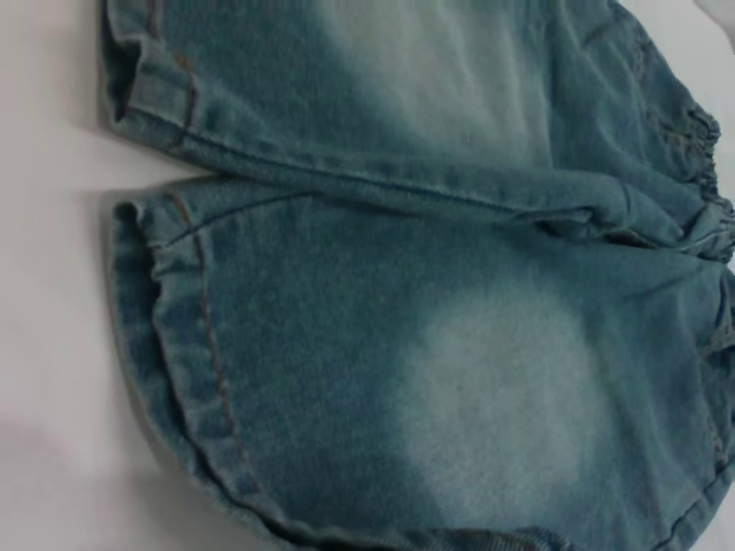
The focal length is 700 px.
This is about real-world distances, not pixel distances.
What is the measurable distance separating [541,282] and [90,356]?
0.22m

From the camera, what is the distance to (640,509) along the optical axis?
0.34 meters

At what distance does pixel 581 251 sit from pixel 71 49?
0.25 metres

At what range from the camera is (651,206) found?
1.265 feet

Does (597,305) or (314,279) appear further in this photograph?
(597,305)

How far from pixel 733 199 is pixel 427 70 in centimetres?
43.7

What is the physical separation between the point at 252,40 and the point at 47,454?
5.42 inches

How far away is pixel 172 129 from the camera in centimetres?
18.4

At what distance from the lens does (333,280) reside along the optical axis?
0.734 feet

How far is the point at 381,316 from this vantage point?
238 millimetres

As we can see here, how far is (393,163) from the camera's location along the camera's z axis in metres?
0.22

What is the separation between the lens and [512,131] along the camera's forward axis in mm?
343

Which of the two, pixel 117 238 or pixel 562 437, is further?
pixel 562 437

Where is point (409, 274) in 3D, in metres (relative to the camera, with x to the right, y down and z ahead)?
(0.018, -0.001, 0.254)

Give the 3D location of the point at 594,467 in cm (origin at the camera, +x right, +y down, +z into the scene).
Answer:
(10.7, 8.7, 32.3)

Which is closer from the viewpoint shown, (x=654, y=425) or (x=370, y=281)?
(x=370, y=281)

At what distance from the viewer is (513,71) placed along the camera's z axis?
1.170ft

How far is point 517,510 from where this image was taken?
272 millimetres

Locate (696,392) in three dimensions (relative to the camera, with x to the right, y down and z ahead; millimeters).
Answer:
(209, 71, 438)

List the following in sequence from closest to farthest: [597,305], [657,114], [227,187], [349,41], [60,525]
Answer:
[60,525], [227,187], [349,41], [597,305], [657,114]

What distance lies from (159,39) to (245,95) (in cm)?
3.0

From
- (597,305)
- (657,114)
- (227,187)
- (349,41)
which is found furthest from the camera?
(657,114)

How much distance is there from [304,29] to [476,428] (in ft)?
0.52
